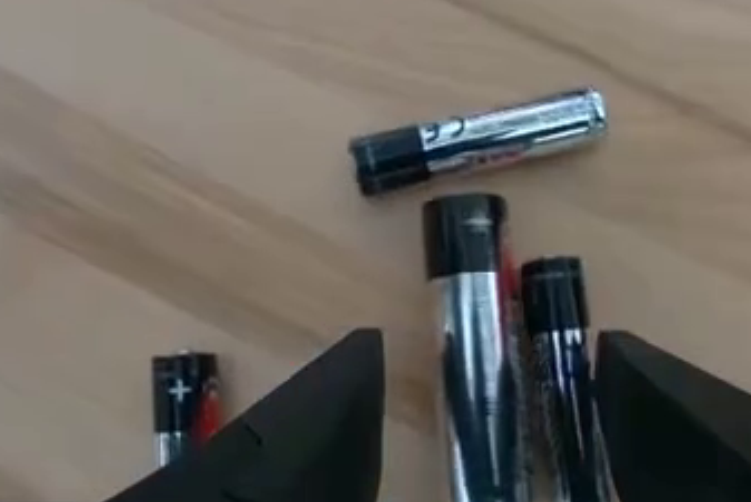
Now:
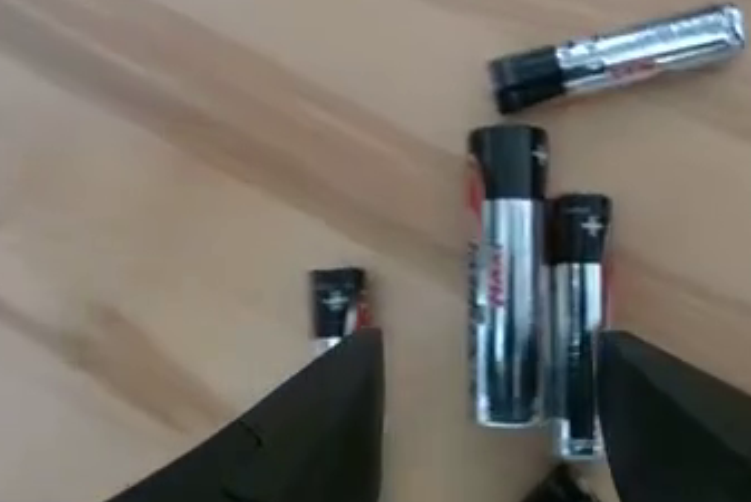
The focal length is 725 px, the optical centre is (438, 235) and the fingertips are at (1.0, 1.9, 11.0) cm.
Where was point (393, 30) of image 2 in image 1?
[255, 104]
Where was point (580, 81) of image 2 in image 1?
[445, 163]
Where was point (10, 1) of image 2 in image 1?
out of view
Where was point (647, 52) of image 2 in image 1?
[513, 133]
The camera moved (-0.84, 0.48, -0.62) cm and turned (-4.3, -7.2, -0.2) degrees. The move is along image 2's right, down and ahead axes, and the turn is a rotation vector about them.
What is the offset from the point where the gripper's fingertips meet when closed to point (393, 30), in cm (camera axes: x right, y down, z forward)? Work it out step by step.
Match in image 1: (255, 104)
Lens distortion: small
Corrected for the turn = (255, 104) rotated by (4.3, 7.2, 0.2) degrees = (348, 50)
Disparity in x = 348 - 393 = -45 px
Pixels from centre = 348 - 438 = -90 px
Depth = (focal length * move right - pixels from centre * move ahead) / disparity = (725 * (-0.84) - (-90) * (-0.62)) / (-45) = (-609 - 55.8) / (-45) = -664.8 / (-45) = 14.8 cm
Right of the camera = (x - centre x) * depth / focal length = (393 - 438) * 14.8 / 725 = -0.9 cm
Down from the camera = (y - centre y) * depth / focal length = (30 - 235) * 14.8 / 725 = -4.2 cm
From the fingertips = (right, down, depth) - fingertips = (-0.9, -4.2, 14.8) - (1.0, 1.9, 11.0) = (-1.9, -6.1, 3.8) cm
If I closed now, would that point be between the fingertips? no
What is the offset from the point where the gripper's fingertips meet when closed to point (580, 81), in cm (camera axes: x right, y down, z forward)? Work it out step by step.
Match in image 1: (445, 163)
Lens distortion: small
Corrected for the turn = (445, 163) rotated by (4.3, 7.2, 0.2) degrees = (538, 107)
Disparity in x = 538 - 580 = -42 px
Pixels from centre = 538 - 438 = 100 px
Depth = (focal length * move right - pixels from centre * move ahead) / disparity = (725 * (-0.84) - 100 * (-0.62)) / (-42) = (-609 - (-62)) / (-42) = -547 / (-42) = 13.0 cm
Right of the camera = (x - centre x) * depth / focal length = (580 - 438) * 13.0 / 725 = 2.5 cm
Down from the camera = (y - centre y) * depth / focal length = (81 - 235) * 13.0 / 725 = -2.8 cm
From the fingertips = (right, down, depth) - fingertips = (2.5, -2.8, 13.0) - (1.0, 1.9, 11.0) = (1.5, -4.7, 2.0) cm
If I closed now, would that point be between the fingertips? no
